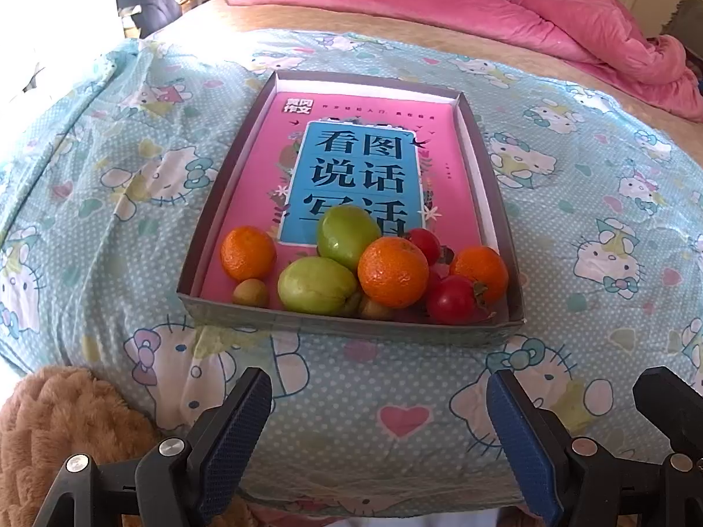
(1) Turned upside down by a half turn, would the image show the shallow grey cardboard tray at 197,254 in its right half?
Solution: yes
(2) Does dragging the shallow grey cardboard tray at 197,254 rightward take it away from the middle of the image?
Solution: no
